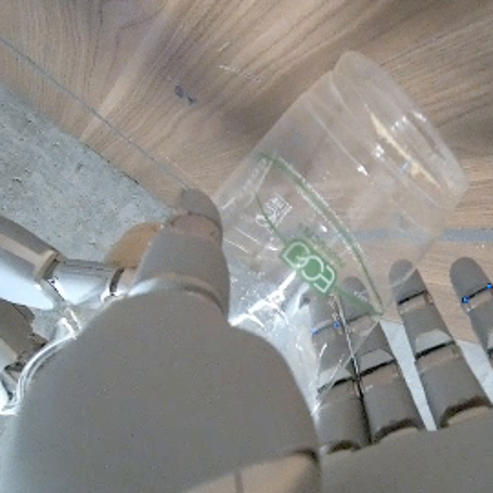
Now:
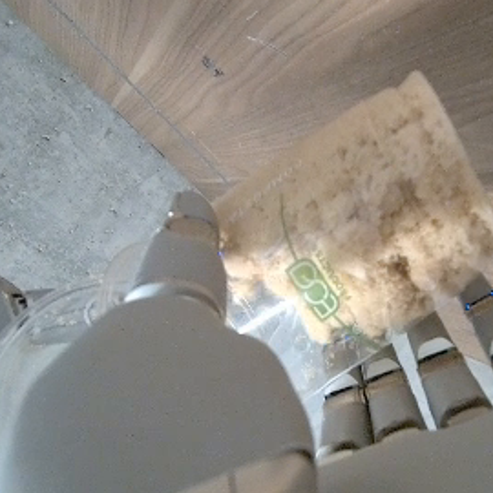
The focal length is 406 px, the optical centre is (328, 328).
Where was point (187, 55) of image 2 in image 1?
[158, 87]
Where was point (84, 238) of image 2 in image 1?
hidden
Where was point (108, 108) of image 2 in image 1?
[77, 143]
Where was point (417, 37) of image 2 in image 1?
[385, 55]
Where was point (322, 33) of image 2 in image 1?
[294, 58]
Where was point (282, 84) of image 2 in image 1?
[257, 106]
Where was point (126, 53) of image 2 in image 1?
[95, 89]
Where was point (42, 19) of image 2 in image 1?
[3, 63]
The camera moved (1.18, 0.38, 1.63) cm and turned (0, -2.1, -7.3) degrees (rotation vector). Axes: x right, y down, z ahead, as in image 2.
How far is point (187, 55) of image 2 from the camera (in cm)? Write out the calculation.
Match in image 1: (158, 87)
Lens distortion: small, but non-square pixels can throw off triangulation
Estimated depth ≈ 39.5 cm
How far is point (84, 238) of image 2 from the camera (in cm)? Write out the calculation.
Match in image 1: hidden, so can't triangulate
Estimated depth ≈ 78.7 cm
